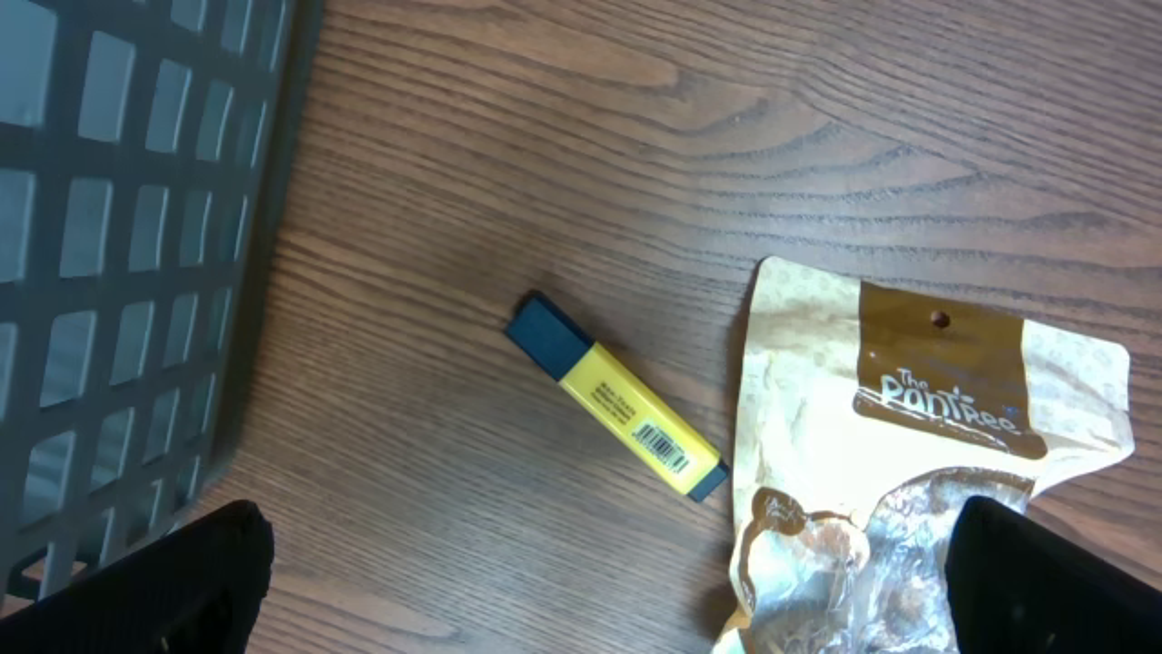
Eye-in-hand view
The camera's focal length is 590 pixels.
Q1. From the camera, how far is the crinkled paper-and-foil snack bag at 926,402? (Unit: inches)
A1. Close to 8.8 inches.

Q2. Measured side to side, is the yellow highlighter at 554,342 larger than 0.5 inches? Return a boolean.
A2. true

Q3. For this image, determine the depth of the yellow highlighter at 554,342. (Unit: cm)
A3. It's 25.1 centimetres away.

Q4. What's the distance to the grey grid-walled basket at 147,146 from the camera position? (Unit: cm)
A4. 16.1 centimetres or so.

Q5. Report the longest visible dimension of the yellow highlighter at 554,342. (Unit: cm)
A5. Looks like 11.4 centimetres.

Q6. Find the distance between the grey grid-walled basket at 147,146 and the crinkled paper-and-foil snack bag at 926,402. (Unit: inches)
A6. roughly 10.7 inches

